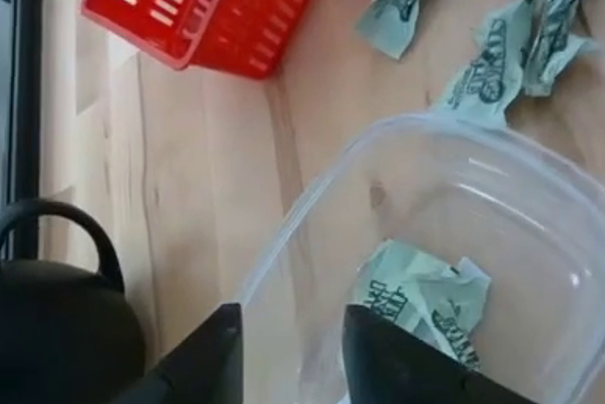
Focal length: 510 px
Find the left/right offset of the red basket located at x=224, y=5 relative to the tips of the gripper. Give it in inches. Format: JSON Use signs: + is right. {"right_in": -0.8}
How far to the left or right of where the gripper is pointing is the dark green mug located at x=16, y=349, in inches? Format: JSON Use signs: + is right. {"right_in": -4.4}
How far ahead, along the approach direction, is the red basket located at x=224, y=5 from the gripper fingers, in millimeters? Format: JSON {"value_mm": 134}
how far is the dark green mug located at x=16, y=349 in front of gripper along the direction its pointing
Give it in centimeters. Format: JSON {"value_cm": 9.3}
